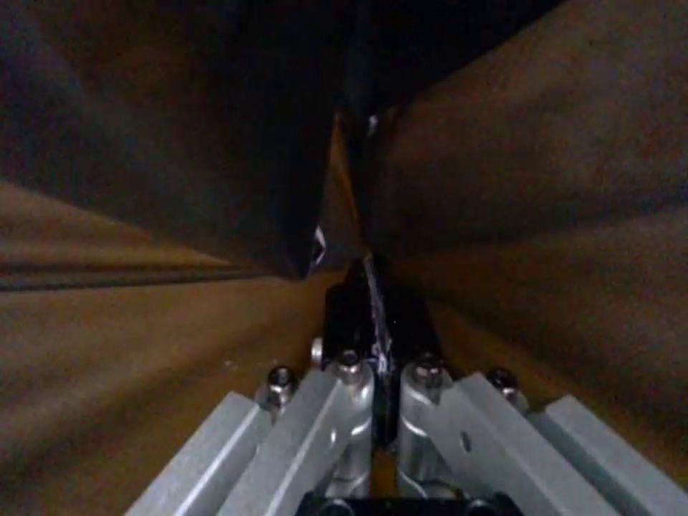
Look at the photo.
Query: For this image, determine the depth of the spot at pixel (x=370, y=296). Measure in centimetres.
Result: 12.2
